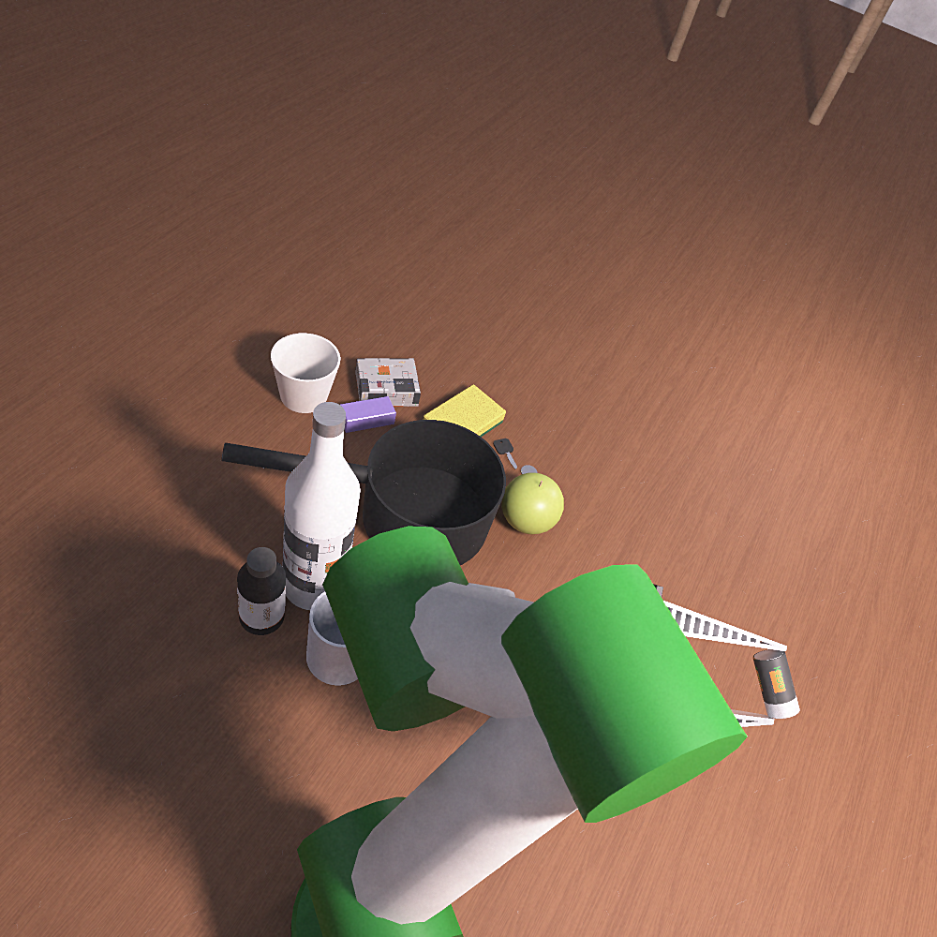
The picture puts the sponge seen at x=469, y=411 at a depth of 1.20 m.
The bottle seen at x=261, y=592 appears at a camera distance of 0.90 m.
With the battery seen at x=776, y=684 set to zero depth, the spot at pixel x=222, y=319 sits at 0.57 m.
The range from the camera to the spot at pixel x=767, y=676 is 0.69 m.
Measured in 3D, the distance from the bottle seen at x=261, y=592 to the battery seen at x=776, y=684 is 0.51 m.
The offset in depth of the spot at pixel x=76, y=125 relative to the spot at pixel x=409, y=464 is 0.35 m.
